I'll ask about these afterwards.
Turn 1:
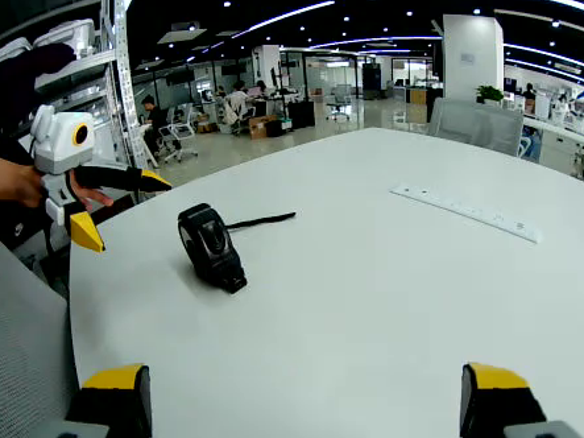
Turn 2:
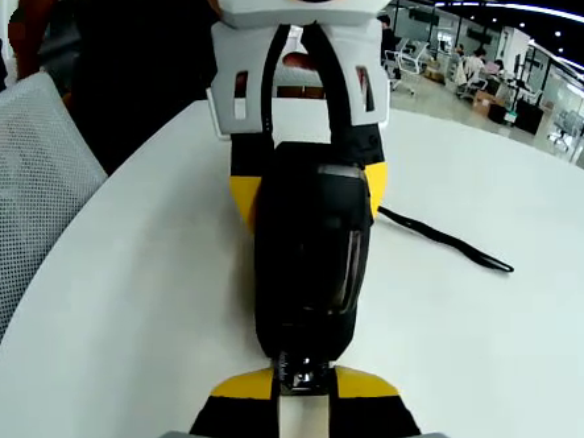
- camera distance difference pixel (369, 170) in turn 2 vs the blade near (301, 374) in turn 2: 0.040 meters
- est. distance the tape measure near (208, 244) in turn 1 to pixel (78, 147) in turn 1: 0.203 meters
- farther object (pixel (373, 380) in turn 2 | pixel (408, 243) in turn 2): pixel (408, 243) in turn 2
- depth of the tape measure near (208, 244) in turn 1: 0.301 meters
